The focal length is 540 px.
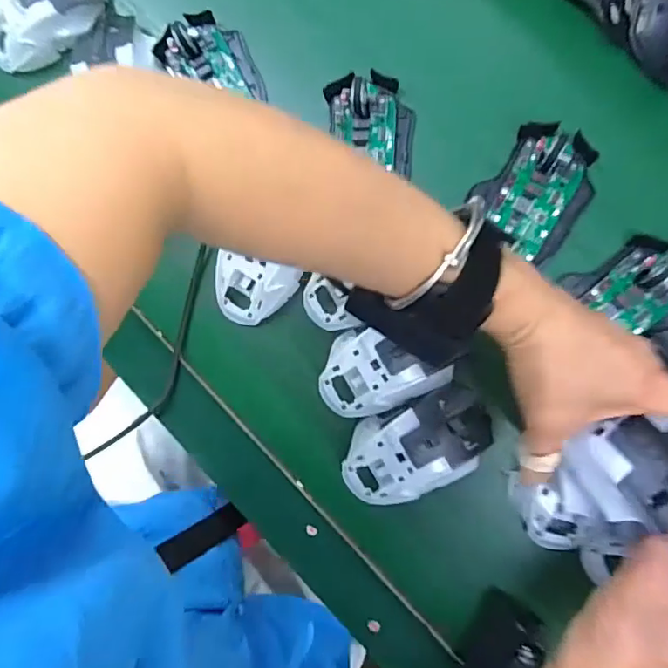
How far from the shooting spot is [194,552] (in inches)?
16.89

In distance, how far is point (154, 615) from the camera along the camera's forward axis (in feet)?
0.484

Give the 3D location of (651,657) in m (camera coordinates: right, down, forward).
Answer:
(0.179, 0.182, 0.301)

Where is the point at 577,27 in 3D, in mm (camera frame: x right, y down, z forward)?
(174, -219, 383)

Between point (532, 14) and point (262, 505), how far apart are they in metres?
0.431

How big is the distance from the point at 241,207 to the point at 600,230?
0.285m

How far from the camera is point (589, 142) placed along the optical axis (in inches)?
14.91

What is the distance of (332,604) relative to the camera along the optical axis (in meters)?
0.420

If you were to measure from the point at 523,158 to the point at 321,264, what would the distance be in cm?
22.2

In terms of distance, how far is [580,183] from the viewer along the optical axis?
381 mm

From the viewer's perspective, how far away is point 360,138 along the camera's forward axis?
0.405m

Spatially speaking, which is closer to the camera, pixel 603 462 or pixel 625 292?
pixel 603 462

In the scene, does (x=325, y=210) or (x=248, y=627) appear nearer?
(x=325, y=210)

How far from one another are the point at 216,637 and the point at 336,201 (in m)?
0.307

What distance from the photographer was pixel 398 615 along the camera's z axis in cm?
41.3

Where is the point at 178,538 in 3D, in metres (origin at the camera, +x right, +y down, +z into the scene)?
(-0.122, 0.161, 0.421)

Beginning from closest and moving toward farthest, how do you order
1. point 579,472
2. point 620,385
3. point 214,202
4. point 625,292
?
1. point 214,202
2. point 620,385
3. point 579,472
4. point 625,292

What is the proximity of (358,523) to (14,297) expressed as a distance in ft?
1.118

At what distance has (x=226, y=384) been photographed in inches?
17.47

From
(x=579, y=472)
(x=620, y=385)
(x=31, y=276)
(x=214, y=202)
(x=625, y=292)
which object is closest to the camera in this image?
(x=31, y=276)

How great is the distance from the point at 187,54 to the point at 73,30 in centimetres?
11.4

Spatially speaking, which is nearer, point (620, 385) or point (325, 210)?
point (325, 210)

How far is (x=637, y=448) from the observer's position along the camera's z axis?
29.3 cm
